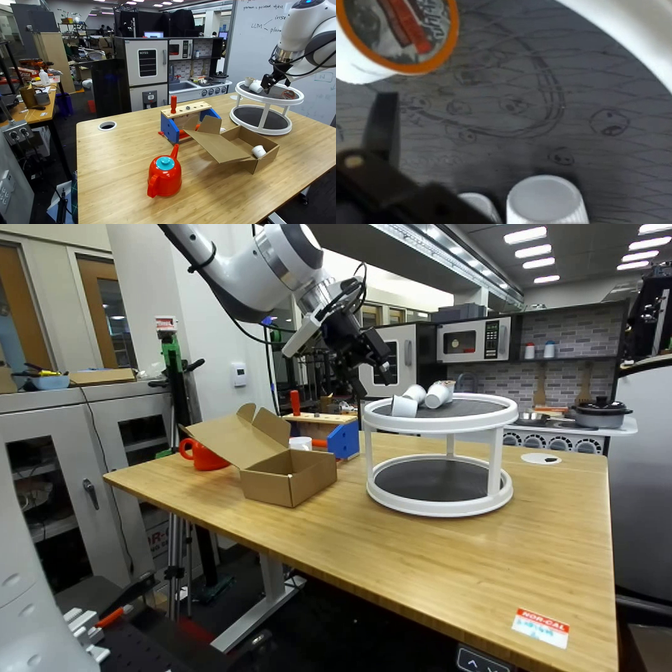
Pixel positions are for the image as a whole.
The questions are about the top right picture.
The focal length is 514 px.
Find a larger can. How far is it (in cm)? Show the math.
Position in the image: (547, 197)
Edge pixels: (505, 204), (582, 198)
Size in the image = √((582 − 505)² + (204 − 198)²) = 77 px
True size ≈ 3.6 cm
Distance from the camera = focal length × true size ÷ size in the image = 514 × 3.6 ÷ 77 = 24.0 cm
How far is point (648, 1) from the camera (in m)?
0.184
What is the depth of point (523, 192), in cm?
24.9
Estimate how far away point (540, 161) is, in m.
0.256
